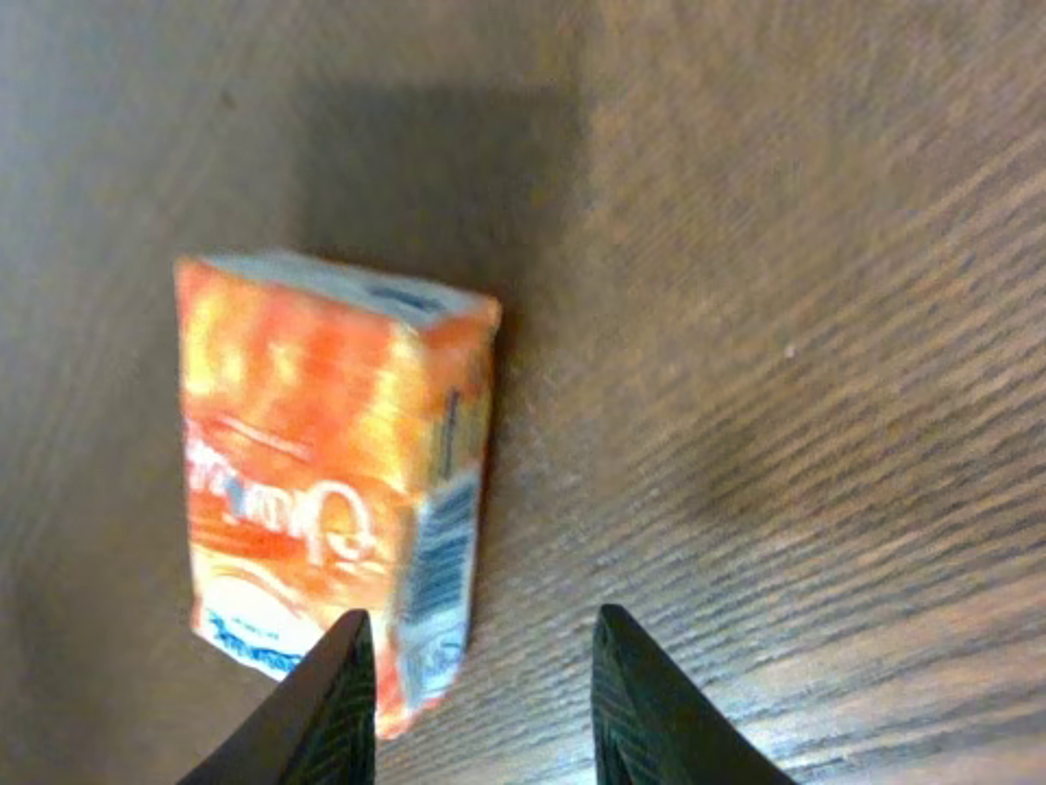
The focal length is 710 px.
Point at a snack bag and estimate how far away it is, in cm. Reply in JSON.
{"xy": [336, 352], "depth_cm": 10.3}
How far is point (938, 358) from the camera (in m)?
0.082
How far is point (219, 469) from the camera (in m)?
0.121
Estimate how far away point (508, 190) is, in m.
0.110
